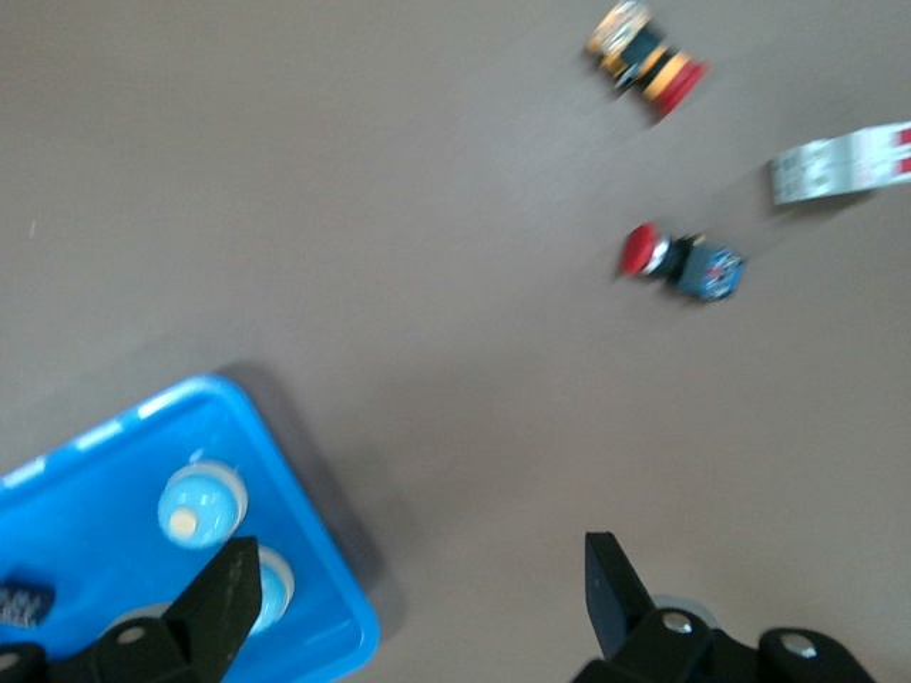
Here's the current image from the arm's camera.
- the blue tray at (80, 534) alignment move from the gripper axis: left by 29.8 cm, down by 13.0 cm
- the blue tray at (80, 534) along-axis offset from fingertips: 27.5 cm
